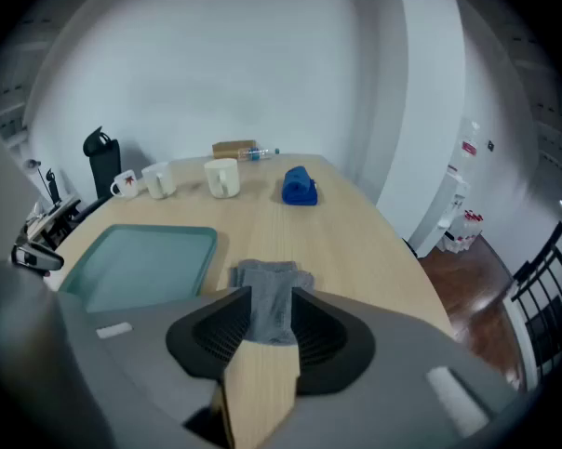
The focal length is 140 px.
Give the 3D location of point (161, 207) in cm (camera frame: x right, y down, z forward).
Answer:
(-29.4, -4.0, 27.8)

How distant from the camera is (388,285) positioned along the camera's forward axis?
0.513 ft

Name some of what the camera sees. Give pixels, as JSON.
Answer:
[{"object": "cloth", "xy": [266, 278]}]

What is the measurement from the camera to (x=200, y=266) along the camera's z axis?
0.173 meters

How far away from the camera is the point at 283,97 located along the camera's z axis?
60.1 centimetres

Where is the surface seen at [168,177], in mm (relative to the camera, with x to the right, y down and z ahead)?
(-336, -142, 338)

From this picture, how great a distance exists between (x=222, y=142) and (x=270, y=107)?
33.1cm

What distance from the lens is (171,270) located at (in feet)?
0.530

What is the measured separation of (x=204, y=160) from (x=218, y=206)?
532mm

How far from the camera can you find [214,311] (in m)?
0.063

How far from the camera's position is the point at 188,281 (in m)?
0.154

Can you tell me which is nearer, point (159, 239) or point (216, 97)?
point (159, 239)

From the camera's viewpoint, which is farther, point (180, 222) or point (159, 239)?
point (180, 222)

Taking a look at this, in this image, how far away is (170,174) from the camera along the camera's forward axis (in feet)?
1.132

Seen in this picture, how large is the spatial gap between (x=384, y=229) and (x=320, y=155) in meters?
0.688

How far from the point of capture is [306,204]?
0.307 m

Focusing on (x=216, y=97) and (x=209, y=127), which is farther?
(x=209, y=127)

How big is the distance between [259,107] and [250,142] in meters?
0.225
